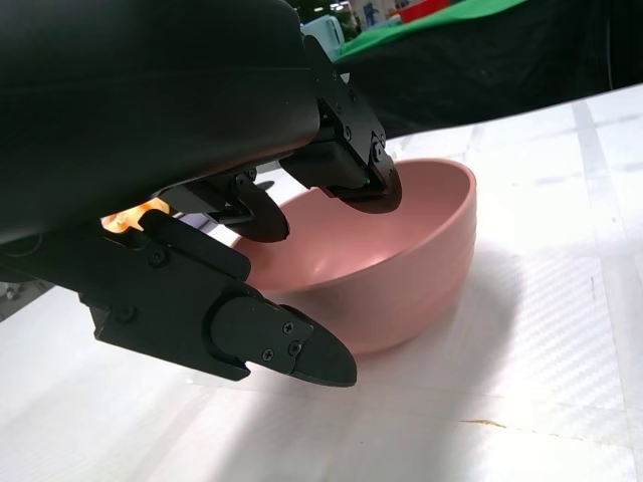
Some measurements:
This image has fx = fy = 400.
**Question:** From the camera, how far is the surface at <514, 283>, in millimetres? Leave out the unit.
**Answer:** 184

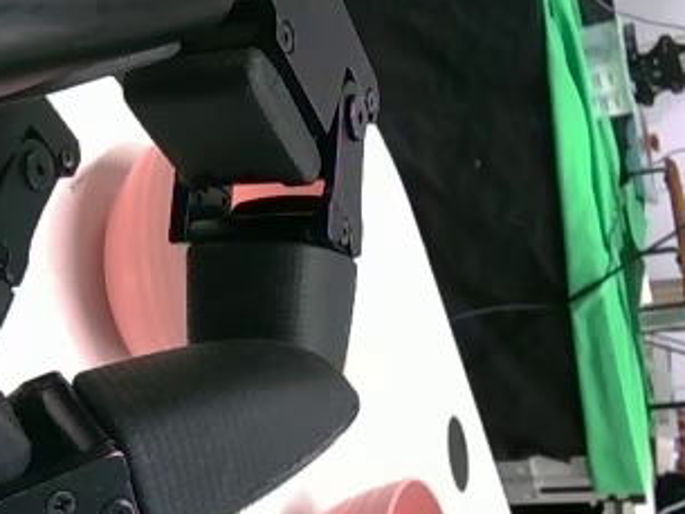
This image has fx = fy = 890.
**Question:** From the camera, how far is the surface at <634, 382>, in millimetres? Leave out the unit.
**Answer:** 1257

